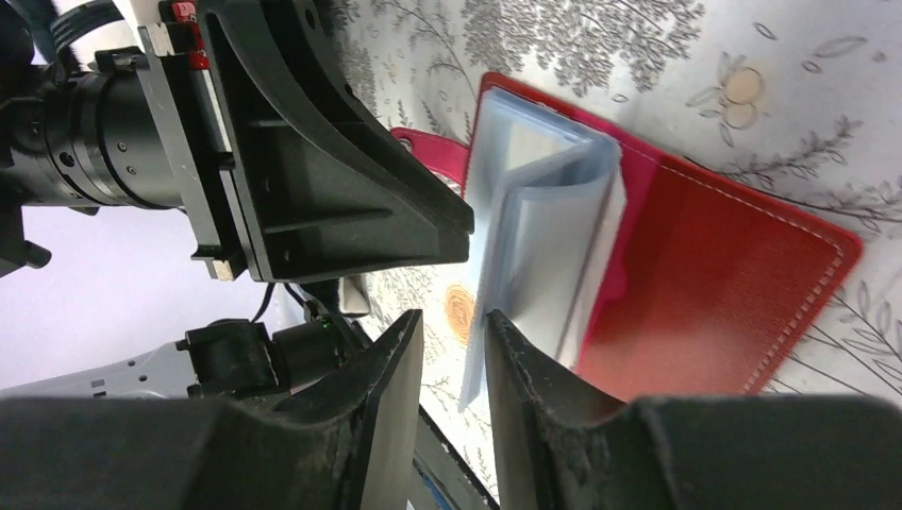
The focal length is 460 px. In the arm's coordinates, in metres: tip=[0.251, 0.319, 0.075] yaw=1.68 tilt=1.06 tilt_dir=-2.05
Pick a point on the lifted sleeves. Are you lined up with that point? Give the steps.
Lifted sleeves: pixel (543, 239)
Going straight down, the gripper lands at: (524, 293)
Gap right in the image ≈ 0.007 m
Gap up in the image ≈ 0.022 m
Image right, in the arm's axes = (cos(yaw), sin(yaw)) = (cos(1.68), sin(1.68)) = (-0.109, 0.994)
Image up, in the arm's axes = (-sin(yaw), cos(yaw)) = (-0.994, -0.109)
Move = gap right * image right + gap up * image up = 0.007 * (-0.109, 0.994) + 0.022 * (-0.994, -0.109) = (-0.023, 0.005) m
Target = tip + move = (0.251, 0.319) + (-0.023, 0.005) = (0.228, 0.324) m
Distance to move = sqrt((-0.023)^2 + 0.005^2) = 0.024 m
Lined up (within 0.02 m)? 0.024 >= 0.02, so no
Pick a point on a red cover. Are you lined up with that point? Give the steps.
Red cover: pixel (723, 287)
Going straight down, the gripper lands at: (524, 293)
Gap right in the image ≈ 0.049 m
Gap up in the image ≈ 0.011 m
Image right, in the arm's axes = (cos(yaw), sin(yaw)) = (cos(1.68), sin(1.68)) = (-0.109, 0.994)
Image up, in the arm's axes = (-sin(yaw), cos(yaw)) = (-0.994, -0.109)
Move = gap right * image right + gap up * image up = 0.049 * (-0.109, 0.994) + 0.011 * (-0.994, -0.109) = (-0.016, 0.048) m
Target = tip + move = (0.251, 0.319) + (-0.016, 0.048) = (0.235, 0.367) m
Distance to move = sqrt((-0.016)^2 + 0.048^2) = 0.051 m
Lined up (within 0.02 m)? 0.051 >= 0.02, so no
